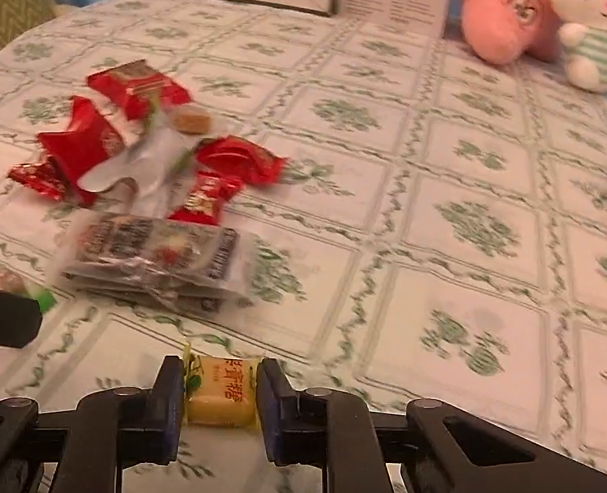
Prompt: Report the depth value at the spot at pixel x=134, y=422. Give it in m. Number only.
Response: 0.086

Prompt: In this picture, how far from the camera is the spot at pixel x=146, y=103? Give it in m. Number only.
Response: 0.304

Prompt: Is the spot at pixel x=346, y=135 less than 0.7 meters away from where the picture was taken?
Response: Yes.

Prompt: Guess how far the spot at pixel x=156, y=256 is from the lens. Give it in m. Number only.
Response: 0.192

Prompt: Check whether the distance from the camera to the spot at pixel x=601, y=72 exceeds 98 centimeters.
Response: No.

